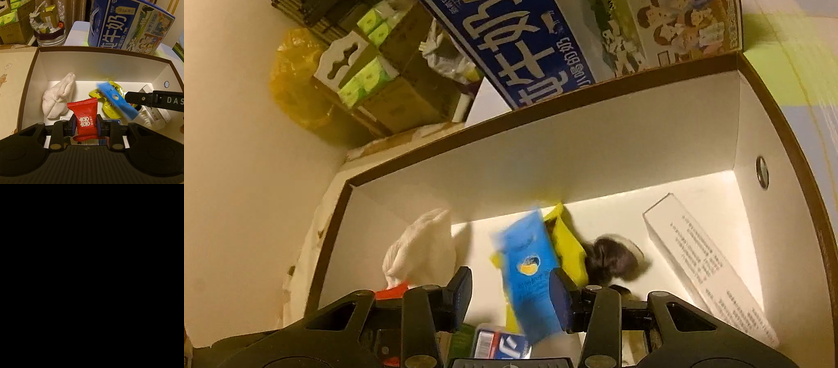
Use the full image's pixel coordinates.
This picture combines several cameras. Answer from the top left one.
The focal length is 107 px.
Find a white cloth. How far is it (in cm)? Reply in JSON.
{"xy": [59, 98], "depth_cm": 19.5}
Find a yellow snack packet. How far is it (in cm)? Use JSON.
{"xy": [109, 112], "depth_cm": 23.1}
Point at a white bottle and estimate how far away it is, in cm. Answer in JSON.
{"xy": [145, 118], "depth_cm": 21.0}
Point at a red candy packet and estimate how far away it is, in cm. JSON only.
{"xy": [84, 114], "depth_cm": 14.7}
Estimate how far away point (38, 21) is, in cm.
74.0
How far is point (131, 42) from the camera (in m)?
0.312
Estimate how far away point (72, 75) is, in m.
0.244
